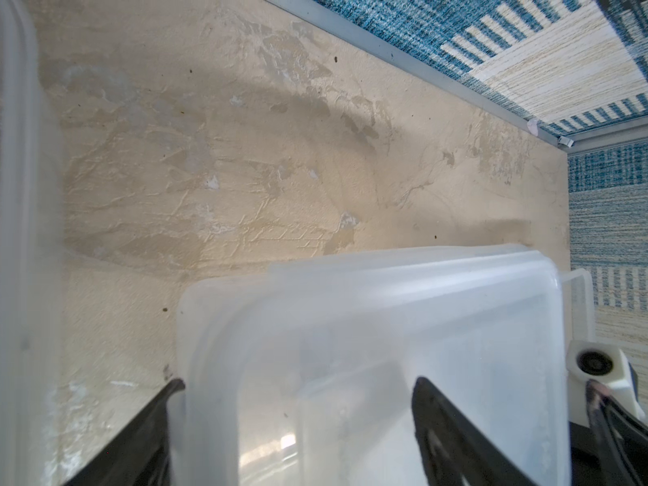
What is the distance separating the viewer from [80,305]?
11.9 cm

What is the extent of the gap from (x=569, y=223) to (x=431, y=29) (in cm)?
51.4

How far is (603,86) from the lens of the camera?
40.1 cm

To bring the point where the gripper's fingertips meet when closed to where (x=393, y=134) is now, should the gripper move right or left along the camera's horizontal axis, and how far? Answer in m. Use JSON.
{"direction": "right", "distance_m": 0.069}

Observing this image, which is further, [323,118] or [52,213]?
[323,118]

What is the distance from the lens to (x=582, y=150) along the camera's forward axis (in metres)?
0.557

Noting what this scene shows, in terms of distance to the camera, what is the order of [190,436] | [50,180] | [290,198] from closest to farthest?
[190,436], [50,180], [290,198]

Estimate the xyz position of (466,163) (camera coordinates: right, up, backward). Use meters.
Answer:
(0.159, 0.085, -0.322)

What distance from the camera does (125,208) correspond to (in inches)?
5.10

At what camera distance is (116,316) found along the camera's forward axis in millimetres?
127

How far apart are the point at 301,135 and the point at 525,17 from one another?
0.871ft

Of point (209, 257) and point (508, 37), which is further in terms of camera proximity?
point (508, 37)

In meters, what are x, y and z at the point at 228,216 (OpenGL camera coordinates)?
(-0.059, 0.015, -0.160)

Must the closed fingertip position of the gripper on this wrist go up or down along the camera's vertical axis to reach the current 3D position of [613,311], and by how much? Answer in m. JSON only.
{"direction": "down", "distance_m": 0.065}

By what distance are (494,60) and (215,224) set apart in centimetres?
35.2

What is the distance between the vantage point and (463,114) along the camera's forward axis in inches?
12.71

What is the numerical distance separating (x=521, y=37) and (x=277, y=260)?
1.108 feet

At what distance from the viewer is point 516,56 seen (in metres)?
0.321

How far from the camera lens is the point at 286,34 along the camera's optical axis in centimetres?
18.5

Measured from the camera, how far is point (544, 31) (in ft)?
0.971

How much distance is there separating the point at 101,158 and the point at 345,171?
0.154m

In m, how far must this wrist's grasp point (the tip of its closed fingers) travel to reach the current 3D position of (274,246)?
0.096

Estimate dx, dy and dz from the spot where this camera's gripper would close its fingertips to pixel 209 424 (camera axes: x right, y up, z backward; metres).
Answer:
(-0.031, -0.011, 0.003)

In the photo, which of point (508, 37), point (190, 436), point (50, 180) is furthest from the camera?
point (508, 37)

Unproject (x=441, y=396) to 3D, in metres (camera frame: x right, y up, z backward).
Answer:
(0.035, -0.044, -0.088)

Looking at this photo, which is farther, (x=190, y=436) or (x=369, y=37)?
(x=369, y=37)

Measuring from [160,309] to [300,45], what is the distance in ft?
0.617
